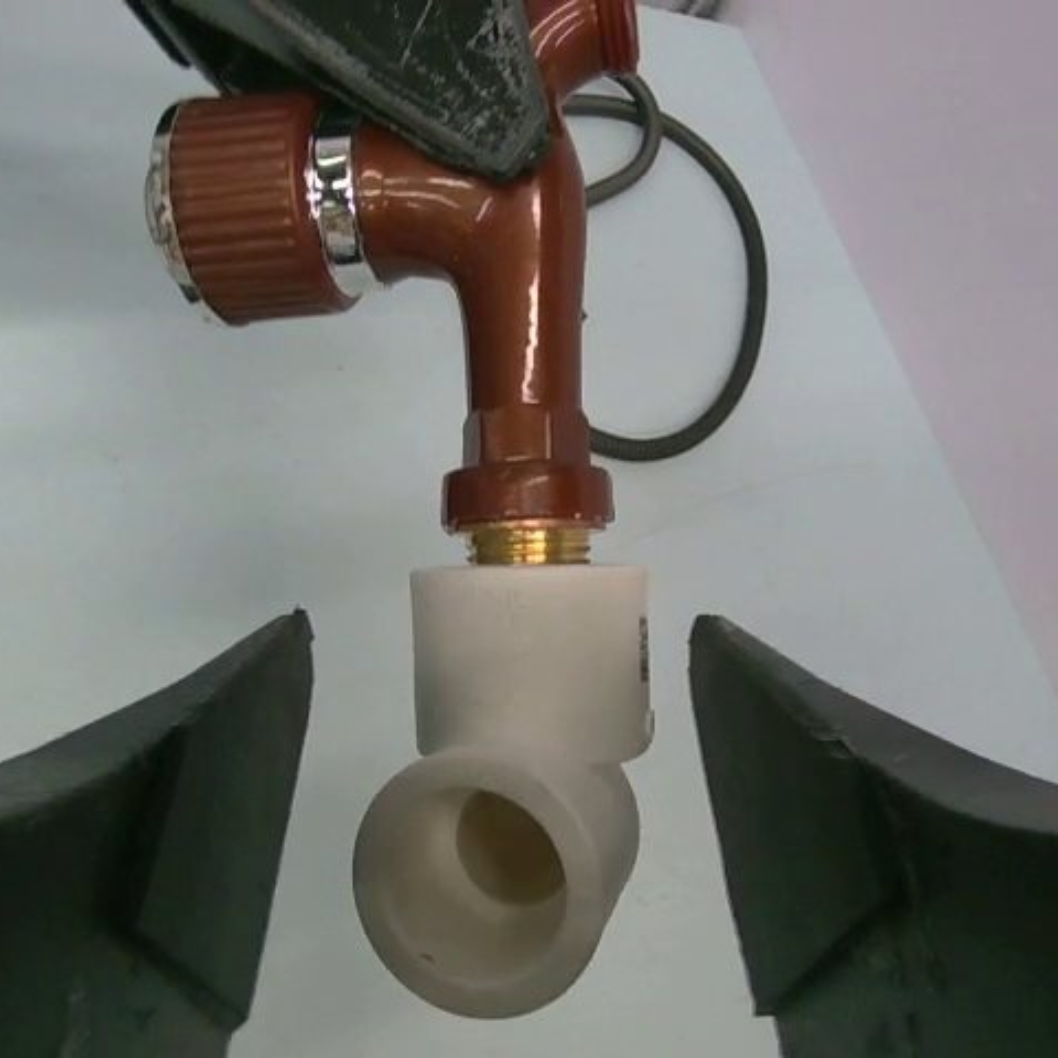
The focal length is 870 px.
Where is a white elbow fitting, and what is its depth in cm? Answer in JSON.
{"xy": [499, 847], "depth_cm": 12.3}
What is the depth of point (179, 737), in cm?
9.1
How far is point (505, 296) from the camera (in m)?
0.138
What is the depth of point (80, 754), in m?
0.087
